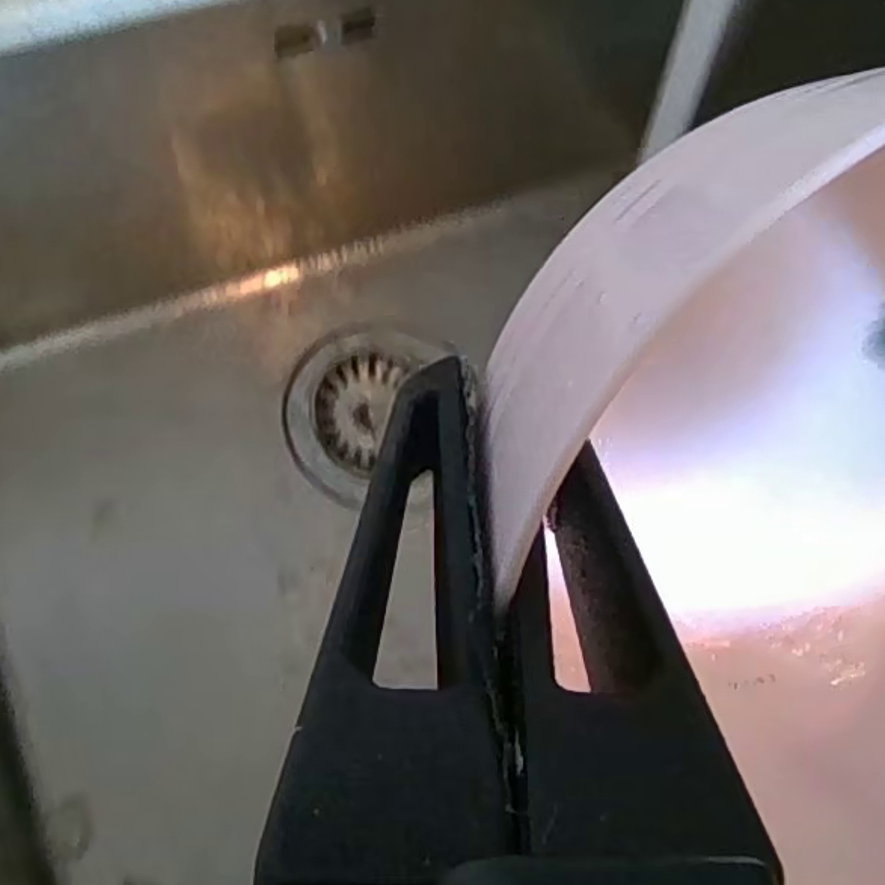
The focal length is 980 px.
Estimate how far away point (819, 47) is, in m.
0.48
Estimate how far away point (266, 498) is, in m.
0.55
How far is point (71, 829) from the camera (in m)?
0.47
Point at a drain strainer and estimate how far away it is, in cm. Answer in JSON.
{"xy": [353, 370], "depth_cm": 57.9}
